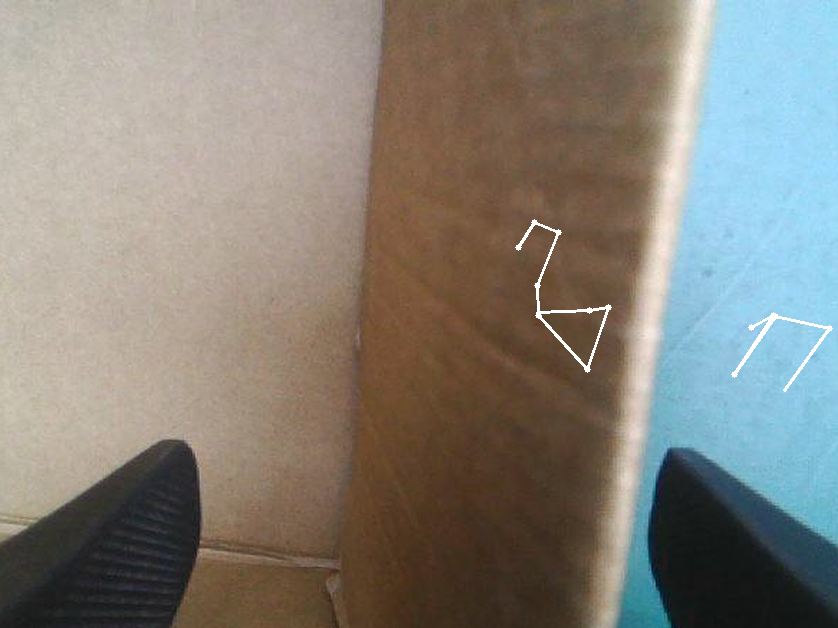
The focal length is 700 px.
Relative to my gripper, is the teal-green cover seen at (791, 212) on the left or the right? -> Right
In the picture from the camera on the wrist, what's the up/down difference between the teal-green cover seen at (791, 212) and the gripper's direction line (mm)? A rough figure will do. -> 38 millimeters up
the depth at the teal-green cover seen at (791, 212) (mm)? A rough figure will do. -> 157 millimeters
